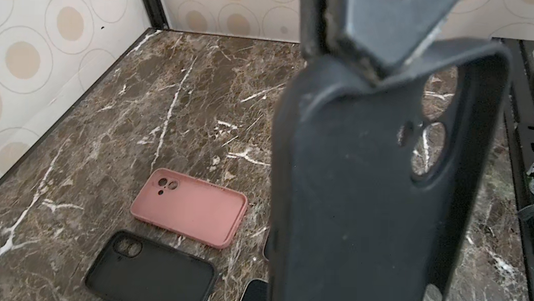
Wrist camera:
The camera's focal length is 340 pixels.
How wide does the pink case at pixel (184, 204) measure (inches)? 2.9 in.
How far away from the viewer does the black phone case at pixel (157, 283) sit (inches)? 15.5 in.
